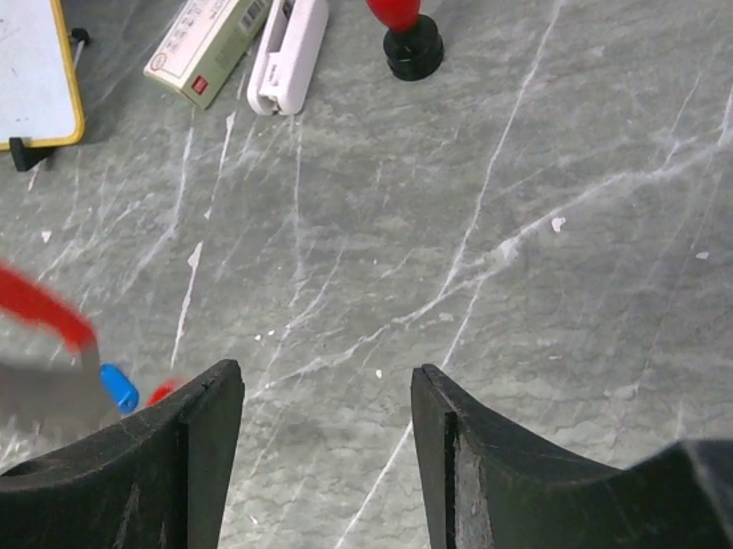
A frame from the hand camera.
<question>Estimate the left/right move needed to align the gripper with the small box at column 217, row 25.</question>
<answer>10.2 centimeters left</answer>
